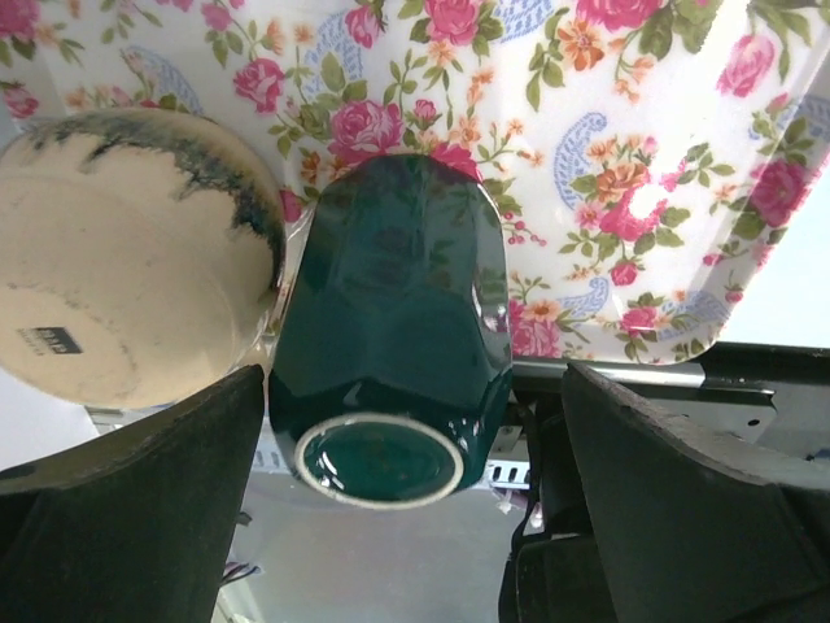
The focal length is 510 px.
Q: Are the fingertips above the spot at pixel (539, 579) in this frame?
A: Yes.
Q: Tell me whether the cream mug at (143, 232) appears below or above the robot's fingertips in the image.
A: Above.
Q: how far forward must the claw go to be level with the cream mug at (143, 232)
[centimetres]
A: Approx. 2.7 centimetres.
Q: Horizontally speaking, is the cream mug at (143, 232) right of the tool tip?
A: no
